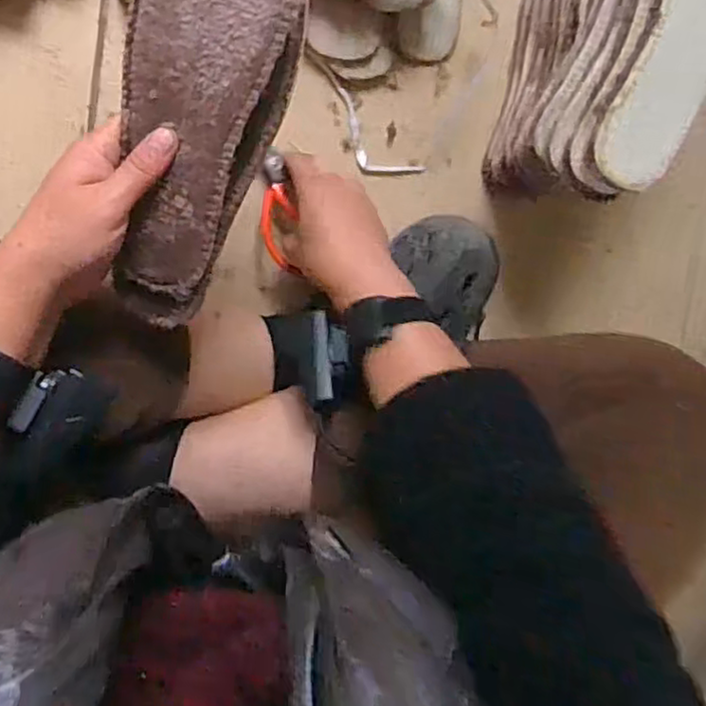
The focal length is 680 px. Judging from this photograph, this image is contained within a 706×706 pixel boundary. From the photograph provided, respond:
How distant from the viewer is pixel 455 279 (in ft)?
1.774

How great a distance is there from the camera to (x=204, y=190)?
37.4 cm

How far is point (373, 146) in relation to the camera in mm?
612

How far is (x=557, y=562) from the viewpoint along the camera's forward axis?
0.412 meters

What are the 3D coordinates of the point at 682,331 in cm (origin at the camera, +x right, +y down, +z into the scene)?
(32.9, -3.1, 75.4)

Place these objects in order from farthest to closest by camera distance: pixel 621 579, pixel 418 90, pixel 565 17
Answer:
1. pixel 418 90
2. pixel 565 17
3. pixel 621 579

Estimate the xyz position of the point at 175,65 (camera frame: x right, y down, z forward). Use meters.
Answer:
(-0.095, -0.155, 0.341)

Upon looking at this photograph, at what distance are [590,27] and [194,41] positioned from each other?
320 mm

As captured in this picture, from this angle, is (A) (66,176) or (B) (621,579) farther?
(B) (621,579)

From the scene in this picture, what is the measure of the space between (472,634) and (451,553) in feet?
0.148

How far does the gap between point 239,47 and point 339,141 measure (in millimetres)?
275

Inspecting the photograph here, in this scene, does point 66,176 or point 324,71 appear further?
point 324,71

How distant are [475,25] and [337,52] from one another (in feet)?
0.433

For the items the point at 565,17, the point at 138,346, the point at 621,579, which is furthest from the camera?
the point at 565,17

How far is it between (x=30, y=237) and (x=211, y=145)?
110 mm

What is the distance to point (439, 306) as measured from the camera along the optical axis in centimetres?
54.7

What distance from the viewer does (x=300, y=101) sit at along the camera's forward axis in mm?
587

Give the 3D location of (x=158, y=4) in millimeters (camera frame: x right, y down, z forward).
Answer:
(-102, -184, 327)

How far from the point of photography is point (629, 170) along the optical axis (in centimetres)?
48.6

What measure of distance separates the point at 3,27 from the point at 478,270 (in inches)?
17.09

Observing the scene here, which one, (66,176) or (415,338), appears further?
(415,338)

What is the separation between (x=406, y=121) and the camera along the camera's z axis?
24.22 inches

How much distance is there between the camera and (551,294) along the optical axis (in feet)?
2.226
